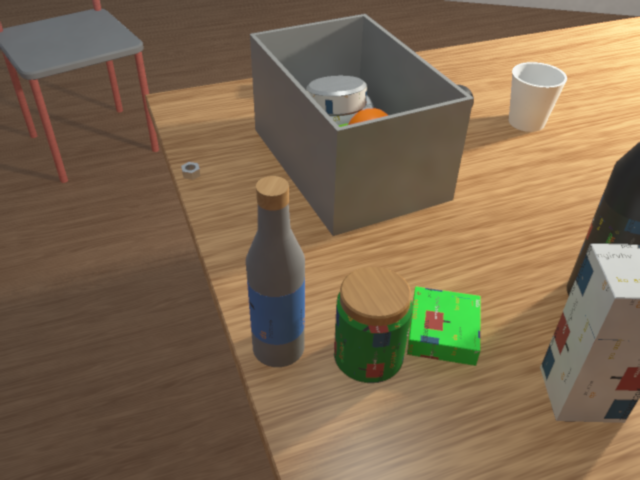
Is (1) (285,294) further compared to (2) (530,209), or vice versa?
(2) (530,209)

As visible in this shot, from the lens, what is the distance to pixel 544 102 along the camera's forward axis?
104.3 cm

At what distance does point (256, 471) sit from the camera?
1566mm

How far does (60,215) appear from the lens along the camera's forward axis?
7.504 feet

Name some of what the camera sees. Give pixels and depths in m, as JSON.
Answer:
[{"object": "bottle", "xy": [276, 279], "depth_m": 0.617}]

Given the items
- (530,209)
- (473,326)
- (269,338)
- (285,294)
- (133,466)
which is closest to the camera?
(285,294)

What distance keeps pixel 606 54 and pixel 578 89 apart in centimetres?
18.7

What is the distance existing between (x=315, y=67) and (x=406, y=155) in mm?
294

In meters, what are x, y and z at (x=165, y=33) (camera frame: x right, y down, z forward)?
(-0.845, -1.129, 3.459)

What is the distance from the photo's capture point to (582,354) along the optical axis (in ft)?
1.973

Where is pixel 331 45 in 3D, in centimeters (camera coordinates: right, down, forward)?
(1.9, -31.8, 103.3)

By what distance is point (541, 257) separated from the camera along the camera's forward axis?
85.3 centimetres

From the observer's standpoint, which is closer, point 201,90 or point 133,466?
point 201,90

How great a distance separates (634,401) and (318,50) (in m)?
0.690

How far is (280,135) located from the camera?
37.93 inches

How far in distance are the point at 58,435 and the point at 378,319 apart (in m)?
1.315

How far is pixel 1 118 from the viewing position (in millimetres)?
2773

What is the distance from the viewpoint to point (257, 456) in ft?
5.238
